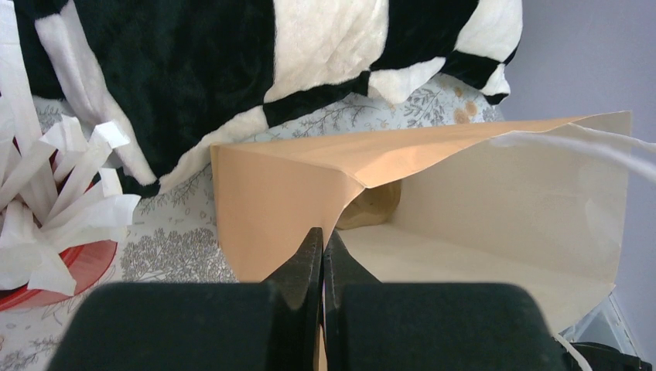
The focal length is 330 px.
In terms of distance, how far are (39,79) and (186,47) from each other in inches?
5.46

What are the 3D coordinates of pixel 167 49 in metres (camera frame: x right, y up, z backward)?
(-0.126, 0.108, -0.256)

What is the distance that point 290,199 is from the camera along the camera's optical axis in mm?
171

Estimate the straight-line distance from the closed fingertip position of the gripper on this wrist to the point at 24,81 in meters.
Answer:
0.17

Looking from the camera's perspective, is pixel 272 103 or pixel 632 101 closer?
pixel 272 103

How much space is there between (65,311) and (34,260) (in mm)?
214

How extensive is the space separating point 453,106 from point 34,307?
621 mm

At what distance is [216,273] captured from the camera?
35.1 centimetres

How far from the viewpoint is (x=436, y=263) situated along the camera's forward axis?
288 millimetres

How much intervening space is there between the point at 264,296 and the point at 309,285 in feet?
0.16

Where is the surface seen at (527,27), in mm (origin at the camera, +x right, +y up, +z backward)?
(381, 311, -633)

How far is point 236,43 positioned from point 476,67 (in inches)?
15.98

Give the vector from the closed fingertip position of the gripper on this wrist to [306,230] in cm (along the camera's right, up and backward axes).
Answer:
(-0.9, -0.1, -0.9)

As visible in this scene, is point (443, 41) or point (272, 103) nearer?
point (272, 103)

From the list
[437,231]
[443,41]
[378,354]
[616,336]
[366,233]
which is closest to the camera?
[378,354]

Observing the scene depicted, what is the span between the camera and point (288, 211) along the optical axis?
0.17 meters

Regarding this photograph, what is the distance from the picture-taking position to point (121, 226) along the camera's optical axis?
0.14 meters

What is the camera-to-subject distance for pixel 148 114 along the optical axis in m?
0.27

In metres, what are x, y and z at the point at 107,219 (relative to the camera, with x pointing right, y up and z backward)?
(-0.096, -0.013, -0.143)

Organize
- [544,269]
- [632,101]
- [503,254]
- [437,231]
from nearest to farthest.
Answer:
[544,269] → [503,254] → [437,231] → [632,101]

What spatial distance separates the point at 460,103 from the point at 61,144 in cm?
60.4

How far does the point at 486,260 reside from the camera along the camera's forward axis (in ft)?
0.95

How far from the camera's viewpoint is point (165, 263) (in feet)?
1.09

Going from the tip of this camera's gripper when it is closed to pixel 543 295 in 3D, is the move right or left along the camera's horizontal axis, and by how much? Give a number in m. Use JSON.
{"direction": "right", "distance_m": 0.156}

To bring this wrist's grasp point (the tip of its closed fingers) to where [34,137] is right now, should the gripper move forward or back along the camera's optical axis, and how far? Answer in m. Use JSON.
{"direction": "forward", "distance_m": 0.025}

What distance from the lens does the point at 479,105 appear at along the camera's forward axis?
631 mm

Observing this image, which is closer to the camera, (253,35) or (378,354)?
(378,354)
